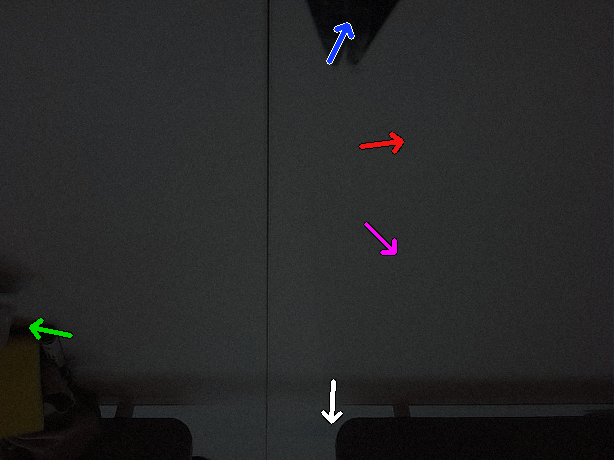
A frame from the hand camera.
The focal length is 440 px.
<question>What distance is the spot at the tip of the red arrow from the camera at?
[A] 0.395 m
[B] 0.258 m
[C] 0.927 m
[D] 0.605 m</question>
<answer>B</answer>
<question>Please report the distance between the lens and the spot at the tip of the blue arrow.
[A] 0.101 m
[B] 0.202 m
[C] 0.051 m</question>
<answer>B</answer>
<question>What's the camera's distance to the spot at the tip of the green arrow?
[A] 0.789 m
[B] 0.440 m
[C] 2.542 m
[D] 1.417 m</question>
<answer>B</answer>
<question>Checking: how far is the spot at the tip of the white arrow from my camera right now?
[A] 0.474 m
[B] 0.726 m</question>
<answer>B</answer>
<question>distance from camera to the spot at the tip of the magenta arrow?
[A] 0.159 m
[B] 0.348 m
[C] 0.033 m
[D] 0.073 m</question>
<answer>B</answer>
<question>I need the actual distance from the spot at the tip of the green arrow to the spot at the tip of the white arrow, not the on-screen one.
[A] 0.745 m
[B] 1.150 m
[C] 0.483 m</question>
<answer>C</answer>
